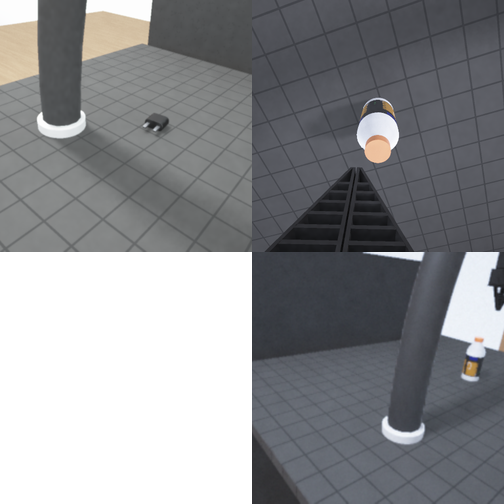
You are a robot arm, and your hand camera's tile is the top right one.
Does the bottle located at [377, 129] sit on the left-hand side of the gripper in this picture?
No
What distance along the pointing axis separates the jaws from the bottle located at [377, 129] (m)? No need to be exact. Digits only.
0.11
